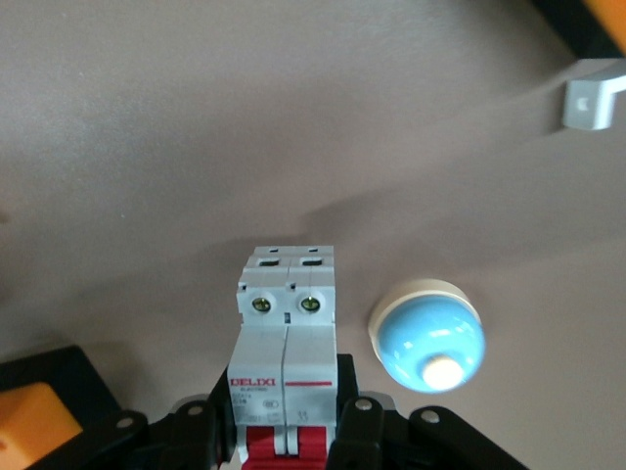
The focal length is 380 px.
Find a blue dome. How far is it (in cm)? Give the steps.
Location: (427, 338)
Opposite edges: (395, 287), (460, 385)
Apparent size = sqrt((460 - 395)^2 + (385 - 287)^2) = 118 px
Actual size ≈ 6.2 cm
Distance from the camera = focal length * actual size / apparent size = 380 * 6.2 / 118 = 20.0 cm
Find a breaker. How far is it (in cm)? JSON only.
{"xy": [289, 313], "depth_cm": 14.2}
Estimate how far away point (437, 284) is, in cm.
22.0
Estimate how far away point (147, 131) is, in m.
0.19
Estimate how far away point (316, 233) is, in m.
0.21
